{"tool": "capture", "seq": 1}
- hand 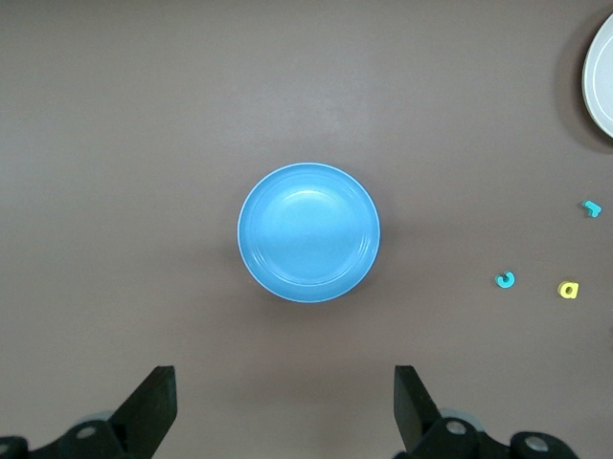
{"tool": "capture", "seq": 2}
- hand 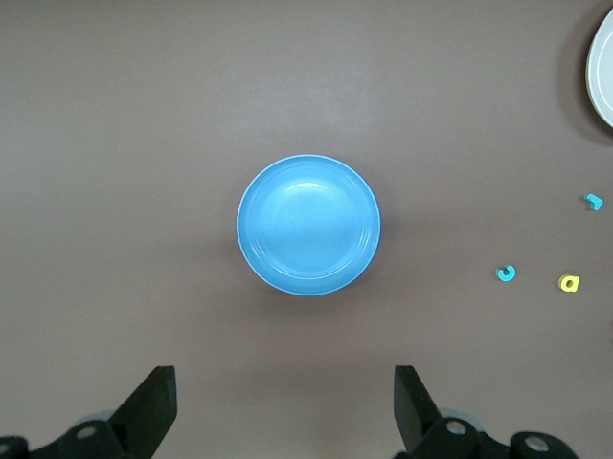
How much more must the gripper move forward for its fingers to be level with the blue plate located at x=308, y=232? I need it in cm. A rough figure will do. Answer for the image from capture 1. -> 37 cm forward.
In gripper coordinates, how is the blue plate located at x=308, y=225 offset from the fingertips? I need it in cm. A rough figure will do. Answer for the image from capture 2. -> Move the gripper 1 cm to the right, 4 cm up and 36 cm forward.
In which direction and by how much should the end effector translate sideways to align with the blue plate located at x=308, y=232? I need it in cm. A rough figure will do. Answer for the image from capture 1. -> 1 cm to the right.
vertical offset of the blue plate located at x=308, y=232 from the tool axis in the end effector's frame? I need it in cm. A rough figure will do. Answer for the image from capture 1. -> Shift 3 cm up to line up.
